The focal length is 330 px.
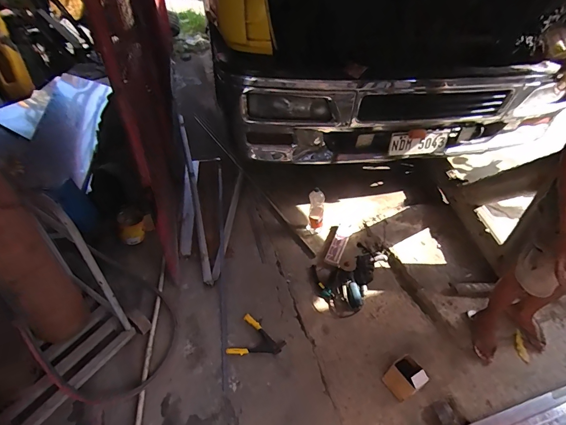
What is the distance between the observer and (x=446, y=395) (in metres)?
1.443

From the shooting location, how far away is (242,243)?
2.008 m

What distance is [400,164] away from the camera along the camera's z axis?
276.0 centimetres

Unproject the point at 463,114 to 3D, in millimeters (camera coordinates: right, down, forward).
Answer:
(1168, -636, 2152)

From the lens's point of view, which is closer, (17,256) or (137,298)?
(17,256)

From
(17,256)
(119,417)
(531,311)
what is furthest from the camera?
(531,311)

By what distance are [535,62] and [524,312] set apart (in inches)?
66.26

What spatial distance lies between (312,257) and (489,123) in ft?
5.087

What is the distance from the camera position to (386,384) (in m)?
1.449

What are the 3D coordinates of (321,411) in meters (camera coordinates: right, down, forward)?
(0.155, 0.796, 1.330)

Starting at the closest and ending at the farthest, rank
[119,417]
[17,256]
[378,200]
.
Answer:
[17,256] → [119,417] → [378,200]

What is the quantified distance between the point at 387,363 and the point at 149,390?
1.061m

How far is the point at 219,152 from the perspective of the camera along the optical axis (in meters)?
2.664

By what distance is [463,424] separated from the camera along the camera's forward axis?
1358 mm

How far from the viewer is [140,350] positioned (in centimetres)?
156.5

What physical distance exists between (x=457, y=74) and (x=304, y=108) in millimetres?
1039

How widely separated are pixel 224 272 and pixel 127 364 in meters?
0.626

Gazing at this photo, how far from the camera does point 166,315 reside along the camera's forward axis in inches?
65.99

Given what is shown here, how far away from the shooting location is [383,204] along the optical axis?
240.3cm

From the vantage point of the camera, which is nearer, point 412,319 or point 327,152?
point 412,319

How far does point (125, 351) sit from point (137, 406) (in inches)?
10.39

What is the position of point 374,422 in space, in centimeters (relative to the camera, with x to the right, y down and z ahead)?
(37.1, 85.1, 134.6)

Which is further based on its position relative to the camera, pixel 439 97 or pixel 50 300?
pixel 439 97
